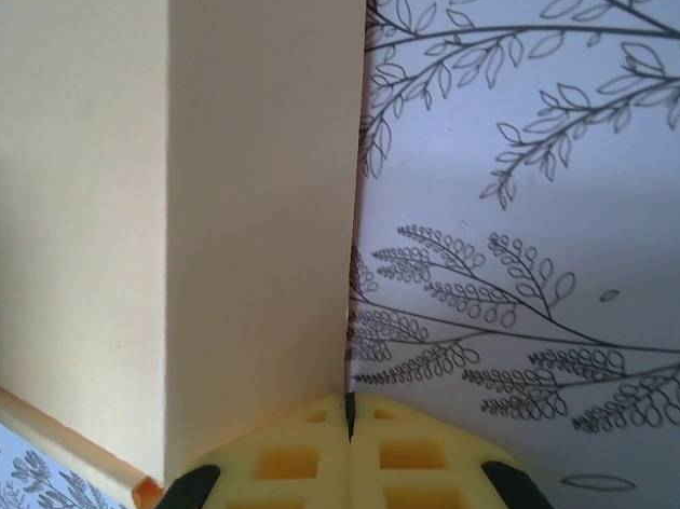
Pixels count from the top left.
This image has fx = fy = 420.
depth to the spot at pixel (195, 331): 6.7 centimetres
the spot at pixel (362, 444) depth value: 6.8 centimetres
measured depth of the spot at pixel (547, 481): 7.6 centimetres
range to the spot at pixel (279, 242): 7.5 centimetres
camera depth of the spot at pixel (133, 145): 6.4 centimetres
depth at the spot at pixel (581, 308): 7.2 centimetres
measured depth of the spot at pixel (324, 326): 8.8 centimetres
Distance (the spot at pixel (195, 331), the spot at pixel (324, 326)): 2.9 centimetres
